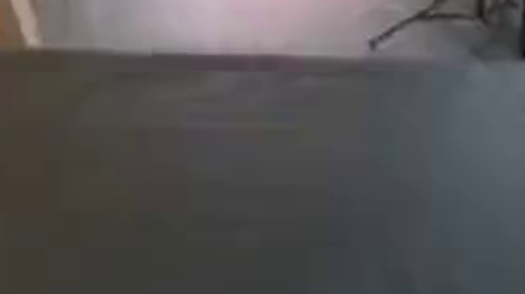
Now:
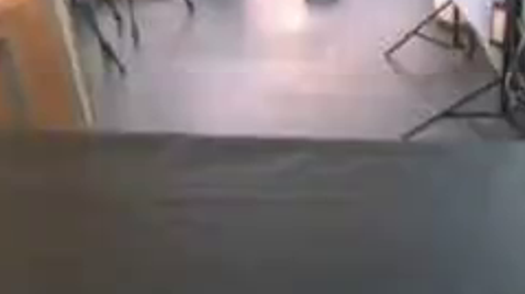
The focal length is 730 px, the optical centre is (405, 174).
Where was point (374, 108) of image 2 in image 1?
[344, 10]
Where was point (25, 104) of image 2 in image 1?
out of view
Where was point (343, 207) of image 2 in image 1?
[279, 137]
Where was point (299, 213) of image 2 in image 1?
[228, 145]
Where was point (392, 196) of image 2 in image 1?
[335, 123]
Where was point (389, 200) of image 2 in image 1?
[332, 129]
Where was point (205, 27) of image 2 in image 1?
out of view
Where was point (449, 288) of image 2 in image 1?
[393, 237]
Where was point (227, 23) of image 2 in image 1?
out of view
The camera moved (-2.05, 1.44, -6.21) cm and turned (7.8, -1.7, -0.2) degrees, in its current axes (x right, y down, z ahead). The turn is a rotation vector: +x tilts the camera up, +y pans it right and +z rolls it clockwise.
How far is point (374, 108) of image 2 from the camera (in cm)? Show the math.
Same point in image 1: (344, 10)
Lens distortion: small
Without the rotation = (344, 10) rotated by (-7.8, 1.7, 0.2) degrees = (367, 112)
Parallax in x = 367 - 374 = -7 px, too small to triangulate
Depth by eye ≈ 293.9 cm
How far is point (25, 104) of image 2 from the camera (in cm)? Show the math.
Same point in image 1: out of view, so can't triangulate
Depth by eye ≈ 125.7 cm
